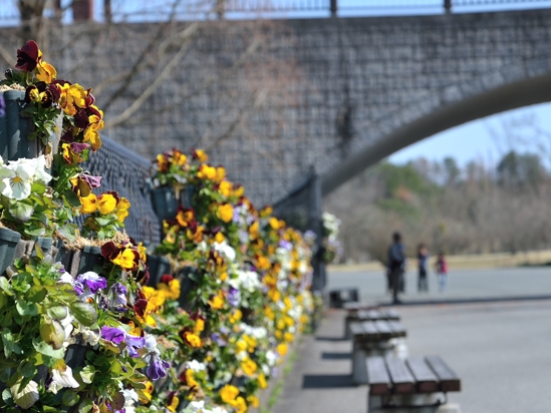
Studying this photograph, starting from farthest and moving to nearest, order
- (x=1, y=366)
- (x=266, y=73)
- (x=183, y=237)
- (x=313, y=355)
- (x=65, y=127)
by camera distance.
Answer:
1. (x=266, y=73)
2. (x=313, y=355)
3. (x=183, y=237)
4. (x=65, y=127)
5. (x=1, y=366)

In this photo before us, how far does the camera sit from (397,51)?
19.4 meters

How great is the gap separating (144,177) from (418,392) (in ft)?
6.28

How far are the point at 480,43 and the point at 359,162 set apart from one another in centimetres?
352

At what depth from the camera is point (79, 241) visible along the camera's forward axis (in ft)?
9.85

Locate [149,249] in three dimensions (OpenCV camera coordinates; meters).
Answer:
(-0.60, 0.20, 4.67)

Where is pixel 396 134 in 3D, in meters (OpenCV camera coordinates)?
(2.42, -1.43, 19.97)

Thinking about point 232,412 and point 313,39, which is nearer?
point 232,412

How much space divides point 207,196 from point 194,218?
42 cm

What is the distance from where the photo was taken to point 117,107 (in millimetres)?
19452

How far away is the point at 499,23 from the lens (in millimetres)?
19400

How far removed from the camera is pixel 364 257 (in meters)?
73.9

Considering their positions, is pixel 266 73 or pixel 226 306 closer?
pixel 226 306

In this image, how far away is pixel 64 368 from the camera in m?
2.42

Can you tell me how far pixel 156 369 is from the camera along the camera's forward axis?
307 cm

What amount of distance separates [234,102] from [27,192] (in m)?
15.6

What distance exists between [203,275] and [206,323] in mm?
265

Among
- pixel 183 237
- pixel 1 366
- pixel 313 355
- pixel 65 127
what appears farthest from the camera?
pixel 313 355

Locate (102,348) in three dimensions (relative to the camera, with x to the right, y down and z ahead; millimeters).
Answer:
(-461, 379, 2602)

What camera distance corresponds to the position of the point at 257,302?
21.5ft

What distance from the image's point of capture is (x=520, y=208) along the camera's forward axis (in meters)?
77.1

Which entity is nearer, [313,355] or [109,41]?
[313,355]

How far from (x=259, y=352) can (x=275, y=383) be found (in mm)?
2343
